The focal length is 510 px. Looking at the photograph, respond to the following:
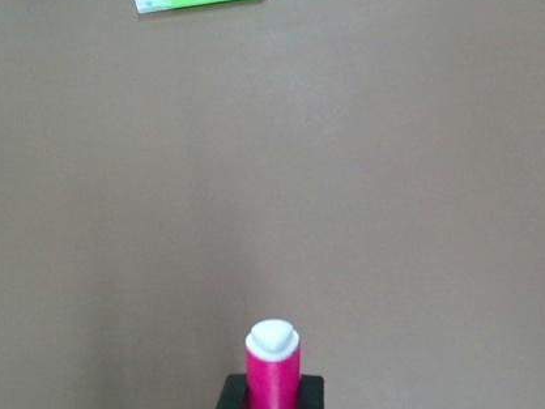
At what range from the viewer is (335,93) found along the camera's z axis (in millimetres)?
475

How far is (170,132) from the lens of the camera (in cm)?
46.7

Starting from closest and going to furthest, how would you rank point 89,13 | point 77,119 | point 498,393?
point 498,393 → point 77,119 → point 89,13

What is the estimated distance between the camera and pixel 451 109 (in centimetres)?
46.2

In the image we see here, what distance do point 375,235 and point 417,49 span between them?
202 mm

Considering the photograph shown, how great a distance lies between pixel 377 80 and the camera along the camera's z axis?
478mm

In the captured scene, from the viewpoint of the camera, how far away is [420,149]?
1.465 feet

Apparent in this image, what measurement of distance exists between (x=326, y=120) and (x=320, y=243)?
0.391ft

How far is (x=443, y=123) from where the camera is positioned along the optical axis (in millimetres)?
456

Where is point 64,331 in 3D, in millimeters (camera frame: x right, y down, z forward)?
(-160, 98, 399)

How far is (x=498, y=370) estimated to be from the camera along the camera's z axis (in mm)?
367

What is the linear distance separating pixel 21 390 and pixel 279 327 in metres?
0.322

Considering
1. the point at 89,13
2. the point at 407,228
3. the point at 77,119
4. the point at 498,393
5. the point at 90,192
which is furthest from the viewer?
the point at 89,13

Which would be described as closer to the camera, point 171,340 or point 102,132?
point 171,340

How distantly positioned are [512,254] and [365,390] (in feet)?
0.544

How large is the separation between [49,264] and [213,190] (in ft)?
0.478

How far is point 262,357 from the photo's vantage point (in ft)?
0.449

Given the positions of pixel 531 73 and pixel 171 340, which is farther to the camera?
pixel 531 73

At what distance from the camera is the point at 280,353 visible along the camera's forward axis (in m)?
0.137

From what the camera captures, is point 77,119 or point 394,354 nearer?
point 394,354

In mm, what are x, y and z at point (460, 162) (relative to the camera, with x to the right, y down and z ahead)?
(167, -37, 439)

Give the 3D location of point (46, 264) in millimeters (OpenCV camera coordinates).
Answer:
(-183, 49, 422)

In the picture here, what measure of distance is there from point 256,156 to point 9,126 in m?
0.228
